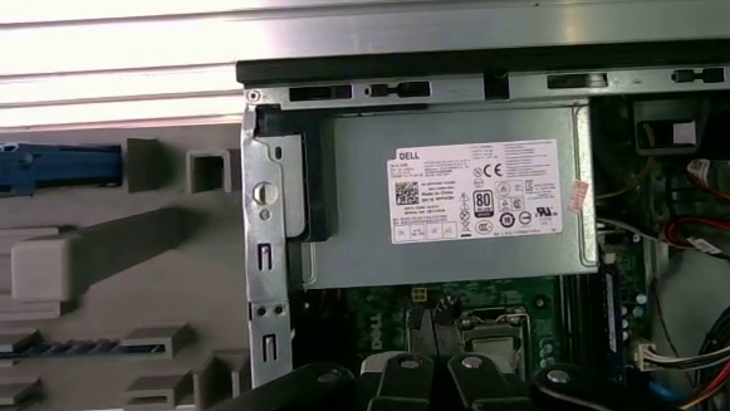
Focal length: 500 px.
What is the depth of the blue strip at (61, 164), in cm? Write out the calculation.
Actual size ≈ 2.3 cm
Opposite edges: (61, 146), (61, 186)
Size in pixels = 186 − 146 = 40 px
Distance = focal length × actual size ÷ size in pixels = 500 × 2.3 ÷ 40 = 28.8 cm
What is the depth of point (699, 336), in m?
0.37
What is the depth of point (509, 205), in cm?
22.3
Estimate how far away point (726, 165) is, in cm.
29.6
